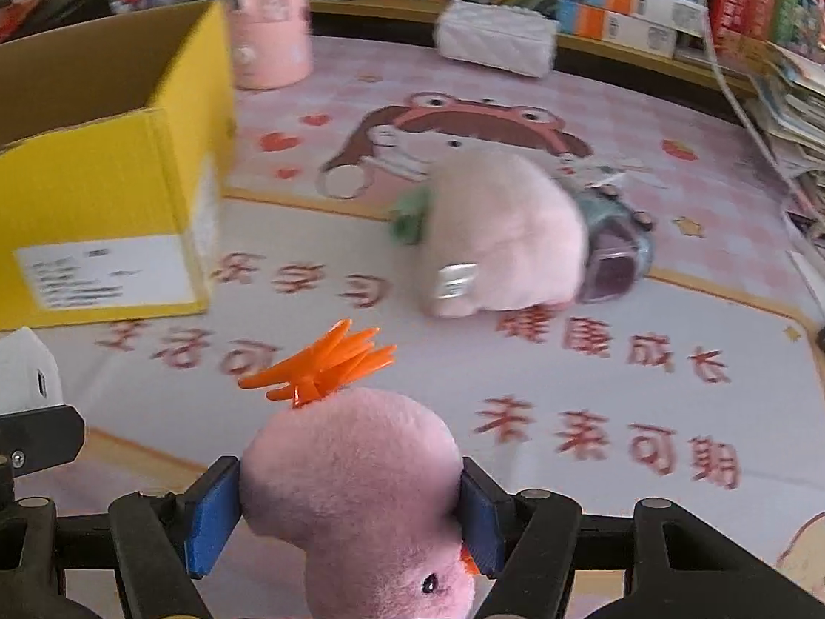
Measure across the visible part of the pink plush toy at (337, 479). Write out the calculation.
Actual size: about 5.2 cm
Edges: (240, 492), (461, 464)
Apparent size = sqrt((461 - 240)^2 + (492 - 464)^2) = 223 px
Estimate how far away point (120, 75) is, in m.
0.367
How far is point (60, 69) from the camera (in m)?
0.355
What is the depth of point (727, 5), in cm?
45.1
